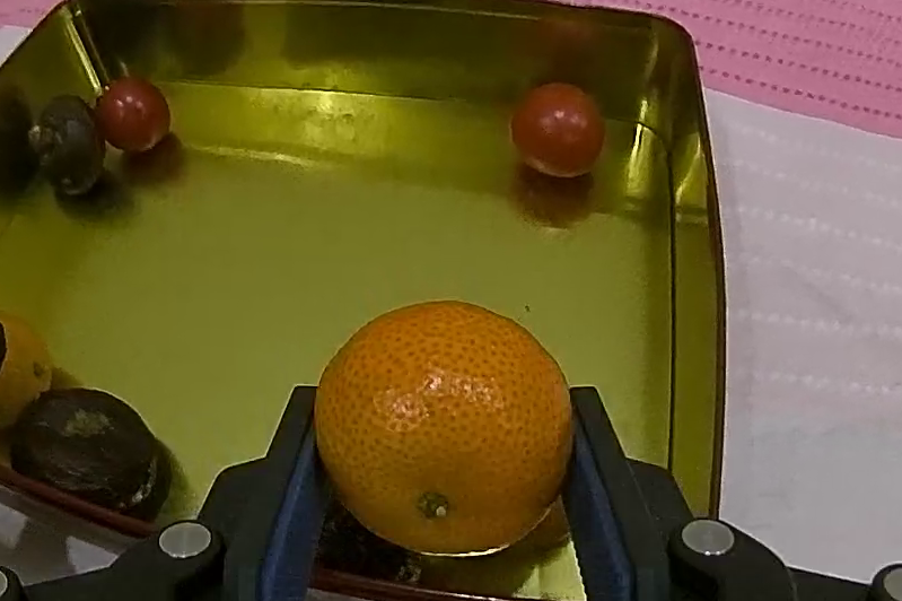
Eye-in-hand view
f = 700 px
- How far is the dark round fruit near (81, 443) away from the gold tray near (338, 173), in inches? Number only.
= 4.9
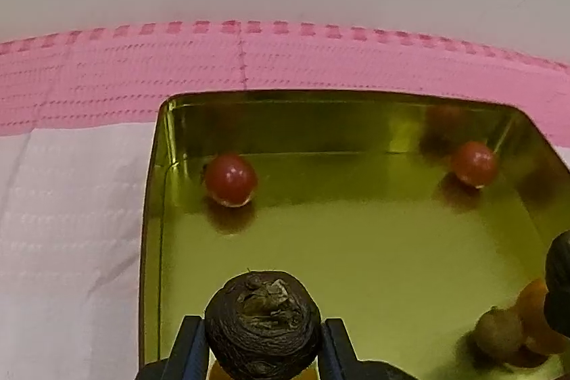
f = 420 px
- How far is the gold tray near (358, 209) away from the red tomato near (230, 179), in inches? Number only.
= 3.0
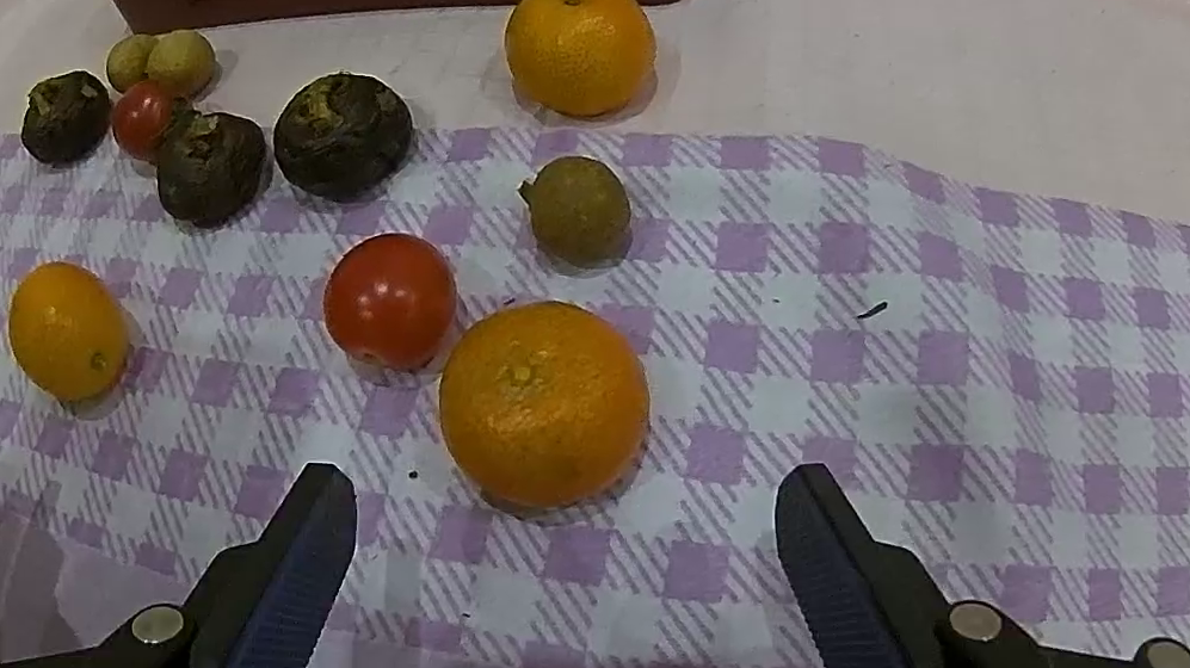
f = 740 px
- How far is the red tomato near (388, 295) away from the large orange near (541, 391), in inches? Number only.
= 1.7
